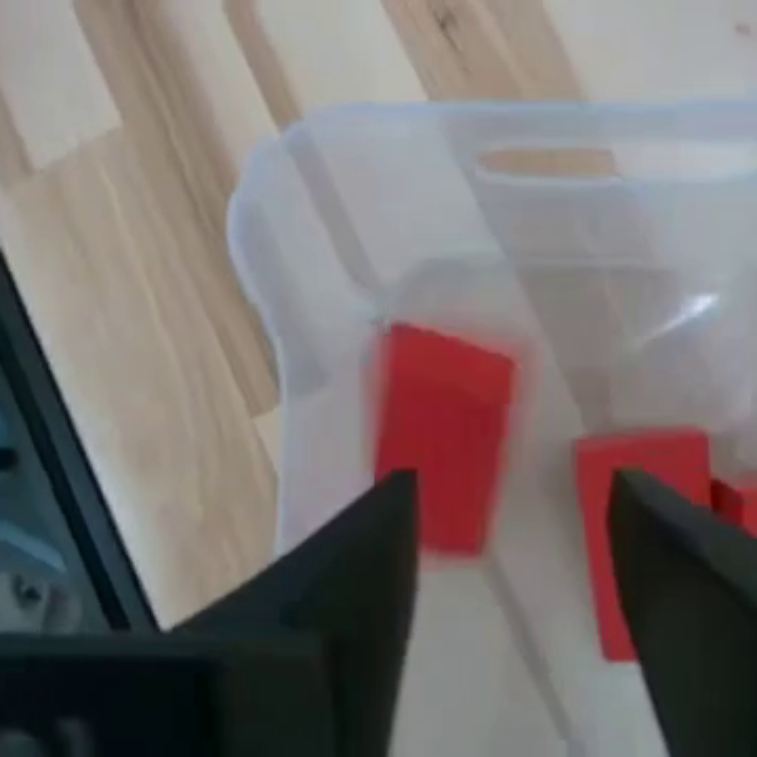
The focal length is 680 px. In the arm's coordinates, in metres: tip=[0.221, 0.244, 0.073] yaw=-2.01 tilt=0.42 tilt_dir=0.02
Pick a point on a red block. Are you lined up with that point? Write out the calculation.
Red block: at (667, 451)
Where the gripper would land: (543, 455)
Gap right in the picture ≈ 0.029 m
Gap up in the picture ≈ 0.004 m
Picture right, in the arm's axes = (cos(yaw), sin(yaw)) = (cos(-2.01), sin(-2.01)) = (-0.425, -0.905)
Picture up, in the arm's axes = (-sin(yaw), cos(yaw)) = (0.905, -0.425)
Move = gap right × picture right + gap up × picture up = 0.029 × (-0.425, -0.905) + 0.004 × (0.905, -0.425) = (-0.009, -0.028) m
Goal = tip + move = (0.221, 0.244) + (-0.009, -0.028) = (0.212, 0.216) m
Length of the move = √((-0.009)² + (-0.028)²) = 0.029 m
Lined up (within 0.02 m)? 0.029 ≥ 0.02, so no
